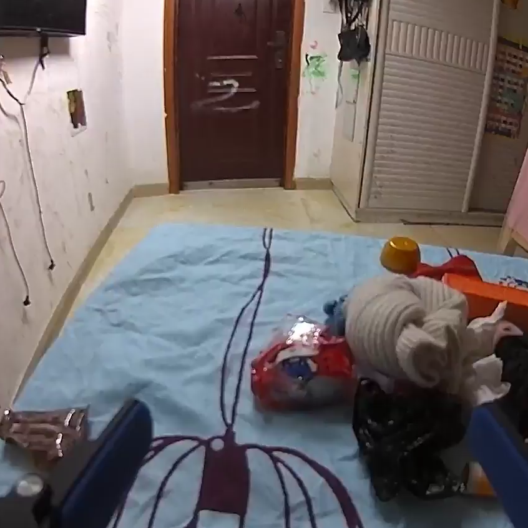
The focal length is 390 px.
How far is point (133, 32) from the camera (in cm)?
181.3
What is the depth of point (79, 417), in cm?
19.0
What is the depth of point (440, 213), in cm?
234.7
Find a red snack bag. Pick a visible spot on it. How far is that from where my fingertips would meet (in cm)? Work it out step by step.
Where the fingertips would meet: pixel (308, 403), depth ≈ 13.1 cm
Red snack bag: pixel (304, 369), depth ≈ 21.8 cm
Forward = object depth - fingertip depth = 21.8 - 13.1 = 8.7 cm
Right of the fingertips ≈ -0.2 cm
Down from the fingertips ≈ 0.3 cm
Distance = sqrt(forward^2 + right^2 + down^2) = sqrt(8.7^2 + (-0.2)^2 + 0.3^2) = 8.7 cm
